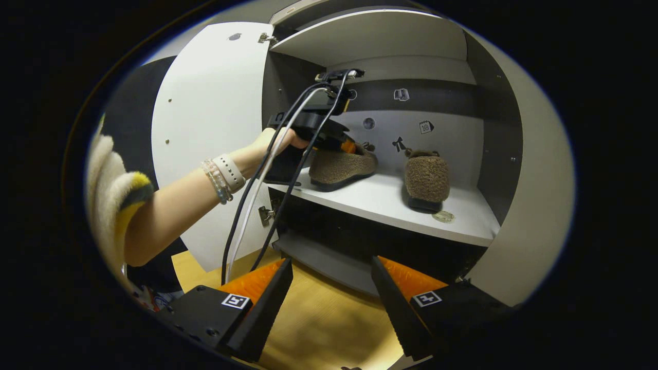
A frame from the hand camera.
Please tell me whether the shoe shelf seen at column 390, row 203 or the spot at pixel column 263, row 238 is farther from the camera. Answer in a sentence. The more distant is the spot at pixel column 263, row 238.
Would you say the spot at pixel column 380, row 132 or the spot at pixel column 201, row 245 is farther from the camera? Answer in a sentence. That's the spot at pixel column 380, row 132.
How far away from the viewer does the spot at pixel column 355, row 226 sit? Roughly is fine. Answer in a sentence. The spot at pixel column 355, row 226 sits about 510 mm away.
How far into the scene is the spot at pixel column 332, row 284, counting from the camera? Roughly is fine. Answer in a sentence. I'd estimate 407 mm.
